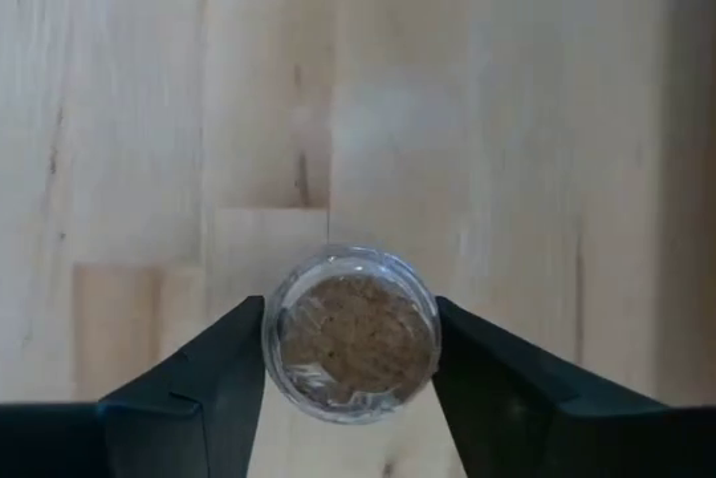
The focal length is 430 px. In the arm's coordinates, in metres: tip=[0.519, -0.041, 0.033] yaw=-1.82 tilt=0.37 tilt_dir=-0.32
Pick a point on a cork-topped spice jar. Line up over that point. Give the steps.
Cork-topped spice jar: at (350, 329)
Going straight down, the gripper lands at: (348, 313)
Offset right in the image ~ -0.003 m
Offset up in the image ~ 0.000 m
Image right, in the arm's axes = (cos(yaw), sin(yaw)) = (cos(-1.82), sin(-1.82)) = (-0.247, -0.969)
Image up, in the arm's axes = (-sin(yaw), cos(yaw)) = (0.969, -0.247)
Move = offset right * image right + offset up * image up = -0.003 * (-0.247, -0.969) + 0.000 * (0.969, -0.247) = (0.001, 0.003) m
Target = tip + move = (0.519, -0.041) + (0.001, 0.003) = (0.520, -0.038) m
Distance to move = sqrt(0.001**2 + 0.003**2) = 0.003 m
Lined up already (within 0.02 m)? 0.003 < 0.02, so yes
